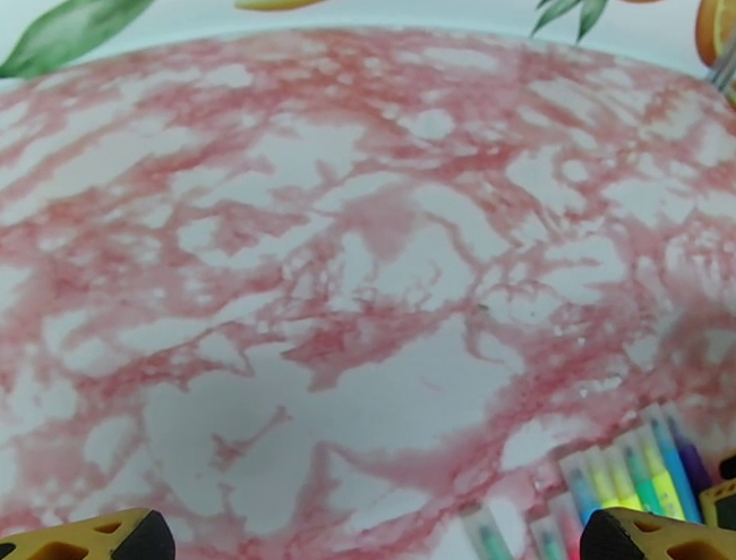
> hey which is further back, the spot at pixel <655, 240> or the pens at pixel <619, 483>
The spot at pixel <655, 240>
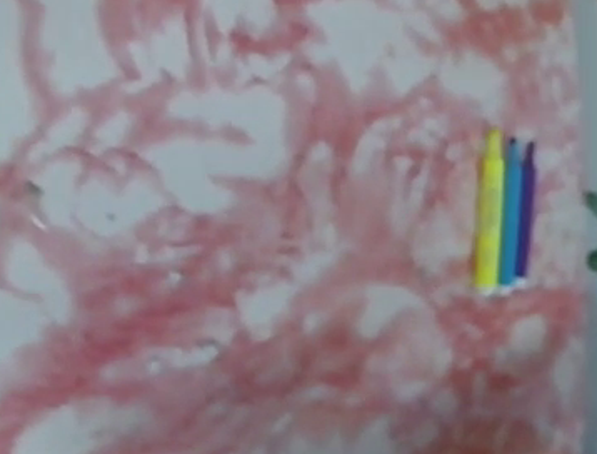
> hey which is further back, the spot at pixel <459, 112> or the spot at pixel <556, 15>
The spot at pixel <556, 15>
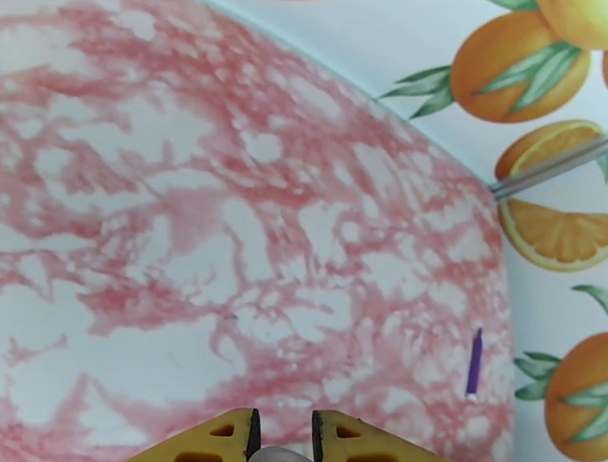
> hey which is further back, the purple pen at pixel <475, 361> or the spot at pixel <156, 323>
The purple pen at pixel <475, 361>
